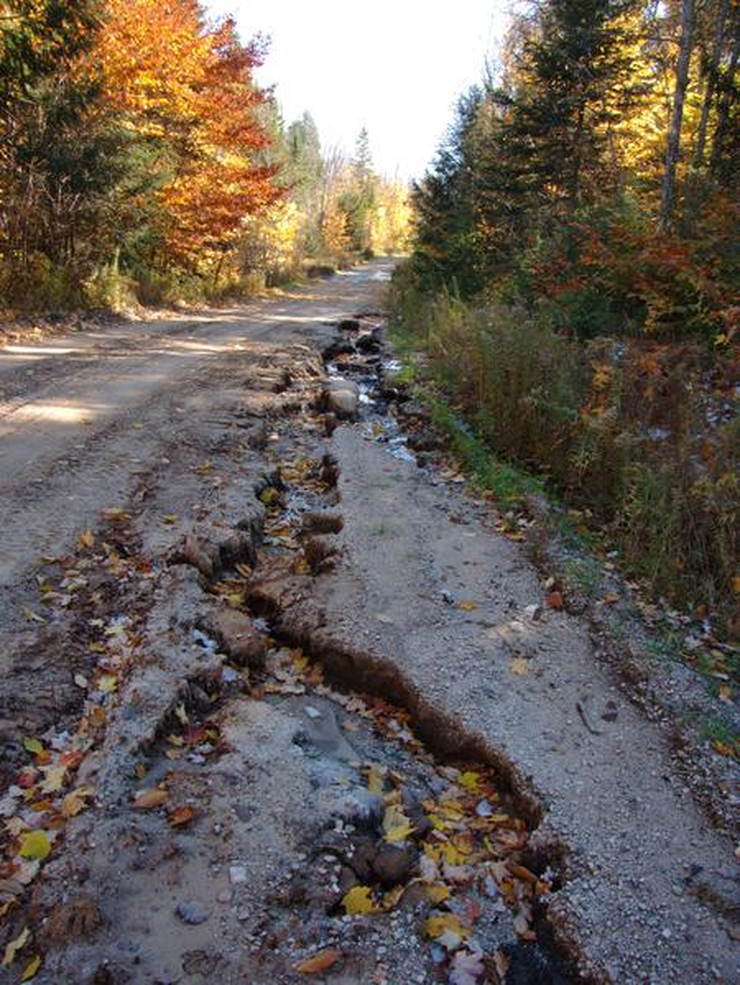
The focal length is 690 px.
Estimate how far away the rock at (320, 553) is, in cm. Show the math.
Edges: (316, 536), (316, 574)
Physical size ≈ 27.8 cm
Size in pixels = 574 − 536 = 38 px
Depth = focal length × physical size ÷ size in pixels = 690 × 27.8 ÷ 38 = 504.8 cm
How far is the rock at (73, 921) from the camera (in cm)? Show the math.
Edges: (46, 920), (103, 920)
Physical size ≈ 19.1 cm
Size in pixels = 103 − 46 = 57 px
Depth = focal length × physical size ÷ size in pixels = 690 × 19.1 ÷ 57 = 231.2 cm
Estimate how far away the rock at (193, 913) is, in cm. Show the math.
Edges: (174, 913), (209, 913)
Physical size ≈ 12.0 cm
Size in pixels = 209 − 174 = 35 px
Depth = focal length × physical size ÷ size in pixels = 690 × 12.0 ÷ 35 = 236.6 cm
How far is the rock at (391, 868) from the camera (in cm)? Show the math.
Edges: (389, 842), (389, 888)
Physical size ≈ 18.2 cm
Size in pixels = 888 − 842 = 46 px
Depth = focal length × physical size ÷ size in pixels = 690 × 18.2 ÷ 46 = 273.0 cm
